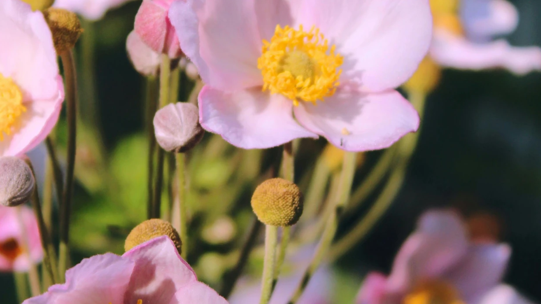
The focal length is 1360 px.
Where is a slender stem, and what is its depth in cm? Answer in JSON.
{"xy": [70, 164], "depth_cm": 31.6}
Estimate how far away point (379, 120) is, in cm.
31.9
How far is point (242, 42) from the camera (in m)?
0.327
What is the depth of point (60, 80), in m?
0.302
